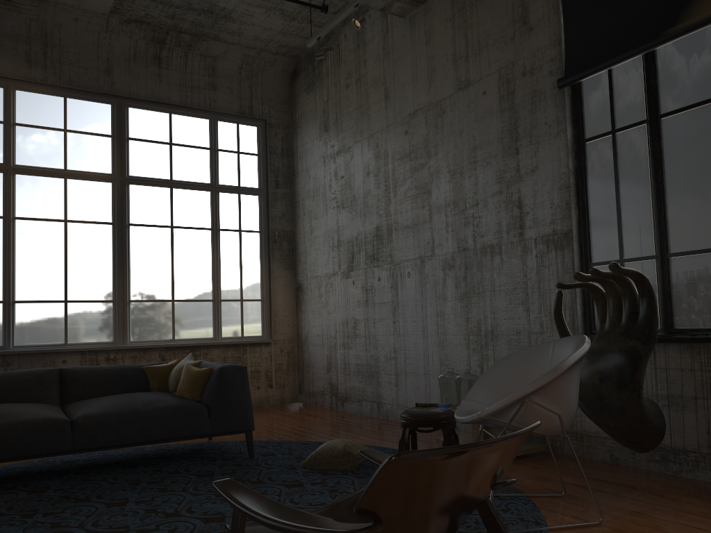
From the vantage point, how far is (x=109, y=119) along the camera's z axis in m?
8.28

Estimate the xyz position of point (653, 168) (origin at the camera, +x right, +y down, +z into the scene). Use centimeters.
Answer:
(222, -87, 459)

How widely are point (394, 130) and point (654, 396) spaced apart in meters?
4.23

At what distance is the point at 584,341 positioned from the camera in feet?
11.5

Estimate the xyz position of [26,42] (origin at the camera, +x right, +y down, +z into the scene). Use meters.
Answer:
(-4.15, -3.07, 7.75)

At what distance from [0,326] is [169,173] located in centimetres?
293

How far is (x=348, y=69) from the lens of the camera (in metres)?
8.19

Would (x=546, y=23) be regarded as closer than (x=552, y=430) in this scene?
No

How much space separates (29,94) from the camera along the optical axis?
779 cm

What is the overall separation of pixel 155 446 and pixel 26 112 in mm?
4665

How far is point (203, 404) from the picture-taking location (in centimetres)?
527

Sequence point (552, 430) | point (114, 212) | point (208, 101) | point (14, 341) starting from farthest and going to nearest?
point (208, 101) > point (114, 212) > point (14, 341) > point (552, 430)

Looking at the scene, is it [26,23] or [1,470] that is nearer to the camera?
[1,470]

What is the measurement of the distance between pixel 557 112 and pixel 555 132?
0.17 metres

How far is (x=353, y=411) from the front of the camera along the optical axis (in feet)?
26.3

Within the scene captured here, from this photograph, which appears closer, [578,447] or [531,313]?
[578,447]

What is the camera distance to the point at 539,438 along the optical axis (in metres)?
5.39

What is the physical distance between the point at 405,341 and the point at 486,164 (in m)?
2.24

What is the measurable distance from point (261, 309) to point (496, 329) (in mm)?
4376

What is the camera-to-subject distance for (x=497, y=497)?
393 cm

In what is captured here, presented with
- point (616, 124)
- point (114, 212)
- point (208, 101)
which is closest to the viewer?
point (616, 124)

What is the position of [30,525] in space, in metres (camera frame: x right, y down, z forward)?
(-1.94, 1.43, 3.68)

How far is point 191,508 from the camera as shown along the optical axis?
12.9 feet
